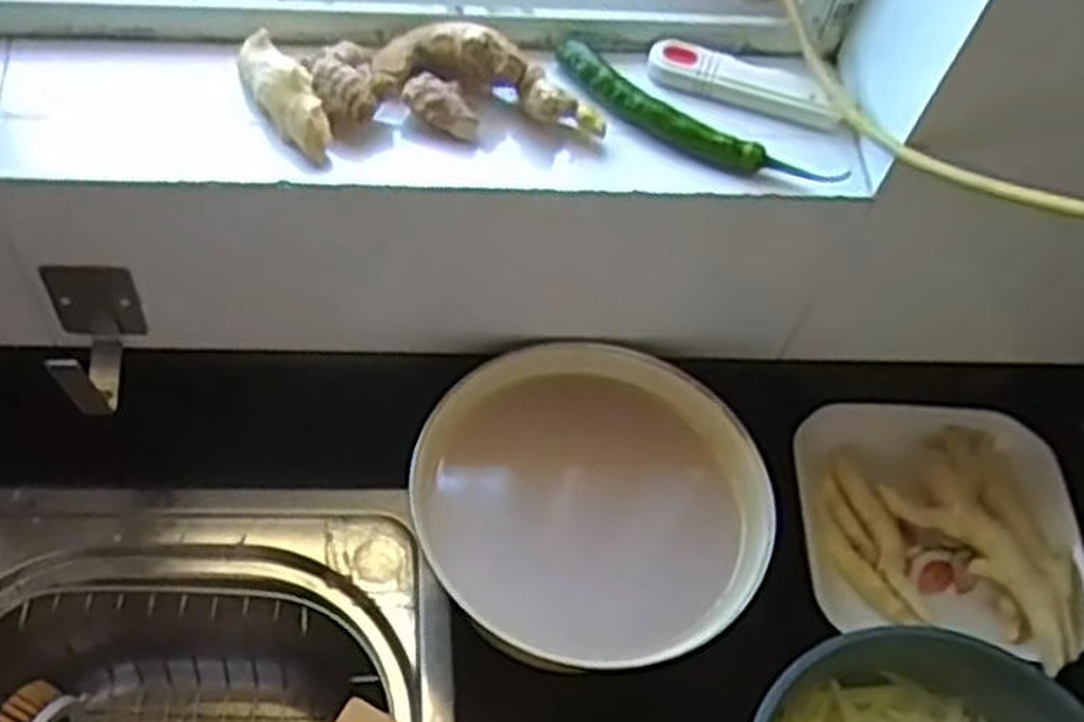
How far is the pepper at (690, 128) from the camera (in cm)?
52.7
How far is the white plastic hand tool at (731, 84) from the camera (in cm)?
54.2
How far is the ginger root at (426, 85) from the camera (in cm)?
52.3
